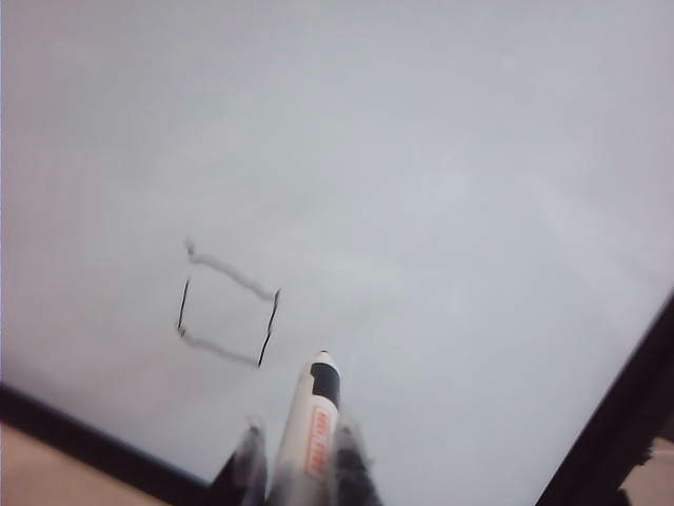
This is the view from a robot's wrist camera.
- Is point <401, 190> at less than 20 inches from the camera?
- Yes
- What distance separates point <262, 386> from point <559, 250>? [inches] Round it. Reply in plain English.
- Best guess: 11 inches.
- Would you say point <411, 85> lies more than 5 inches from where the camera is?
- Yes
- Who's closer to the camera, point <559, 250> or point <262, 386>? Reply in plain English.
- The closer one is point <559, 250>.
